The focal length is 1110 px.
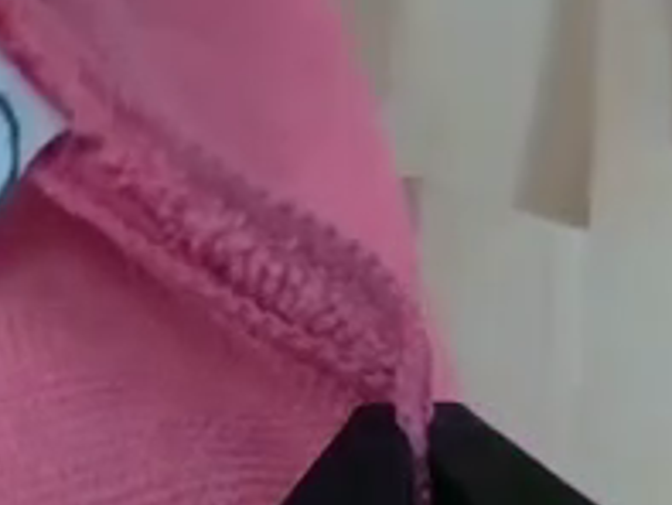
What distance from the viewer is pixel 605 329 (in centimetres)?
20.2

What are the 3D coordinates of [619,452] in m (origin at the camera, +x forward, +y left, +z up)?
(0.194, -0.049, -0.035)

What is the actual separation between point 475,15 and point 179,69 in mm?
80

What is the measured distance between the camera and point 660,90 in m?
0.230

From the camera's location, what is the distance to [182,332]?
0.396ft

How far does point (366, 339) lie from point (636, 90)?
0.132 meters

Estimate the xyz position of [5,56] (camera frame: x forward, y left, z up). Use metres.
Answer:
(0.121, 0.036, 0.022)

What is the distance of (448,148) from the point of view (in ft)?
0.672

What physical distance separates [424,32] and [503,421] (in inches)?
2.99

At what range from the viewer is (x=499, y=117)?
0.212 m

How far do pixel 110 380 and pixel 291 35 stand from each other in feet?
0.240

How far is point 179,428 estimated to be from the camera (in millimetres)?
117

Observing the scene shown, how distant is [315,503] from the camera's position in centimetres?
8.1

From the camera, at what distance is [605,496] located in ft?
0.623

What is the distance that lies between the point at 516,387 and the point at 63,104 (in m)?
0.101

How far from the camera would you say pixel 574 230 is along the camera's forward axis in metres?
0.208

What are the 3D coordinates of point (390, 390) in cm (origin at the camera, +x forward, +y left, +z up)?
(11.4, -0.6, -1.4)
